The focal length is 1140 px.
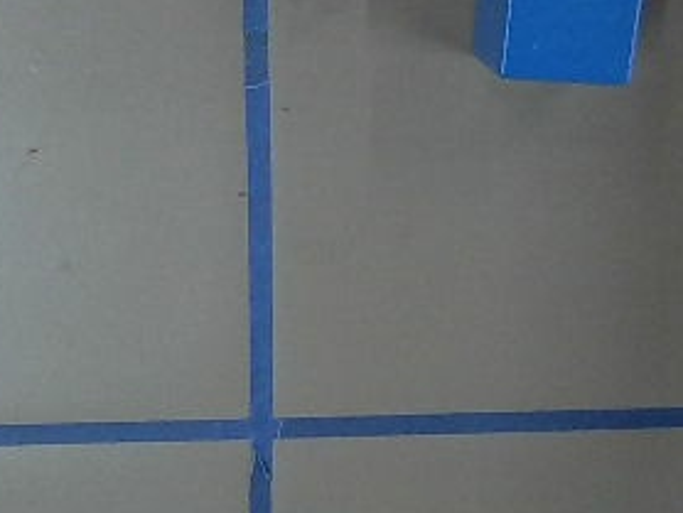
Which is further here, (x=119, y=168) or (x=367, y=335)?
(x=367, y=335)

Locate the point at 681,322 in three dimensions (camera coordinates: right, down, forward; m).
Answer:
(0.147, 0.028, 0.517)

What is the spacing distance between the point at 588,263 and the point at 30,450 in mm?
257

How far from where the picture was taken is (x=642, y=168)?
1.611 ft

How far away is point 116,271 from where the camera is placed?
0.484 meters

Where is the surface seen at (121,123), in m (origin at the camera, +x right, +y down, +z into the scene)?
(-0.090, -0.054, 0.462)

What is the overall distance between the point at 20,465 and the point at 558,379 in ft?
0.791

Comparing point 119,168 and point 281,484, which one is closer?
point 119,168

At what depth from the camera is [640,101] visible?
1.578 feet

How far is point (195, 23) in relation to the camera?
1.482ft

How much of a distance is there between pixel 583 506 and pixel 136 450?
20.4 cm

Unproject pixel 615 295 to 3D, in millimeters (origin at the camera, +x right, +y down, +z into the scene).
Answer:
(118, 16, 509)

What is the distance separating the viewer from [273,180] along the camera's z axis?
18.78 inches

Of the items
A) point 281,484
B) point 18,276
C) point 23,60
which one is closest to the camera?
point 23,60

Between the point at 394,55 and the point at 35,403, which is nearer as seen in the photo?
the point at 394,55

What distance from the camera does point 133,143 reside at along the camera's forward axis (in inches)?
18.34

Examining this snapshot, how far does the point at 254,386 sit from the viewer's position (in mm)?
508

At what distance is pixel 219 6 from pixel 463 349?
18.4 cm

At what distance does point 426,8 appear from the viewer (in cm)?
45.9

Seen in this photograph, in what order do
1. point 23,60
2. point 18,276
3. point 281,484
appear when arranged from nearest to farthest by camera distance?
point 23,60 < point 18,276 < point 281,484

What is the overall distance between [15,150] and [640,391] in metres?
0.291

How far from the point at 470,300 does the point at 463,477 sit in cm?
8.5

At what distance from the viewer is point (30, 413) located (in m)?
0.502
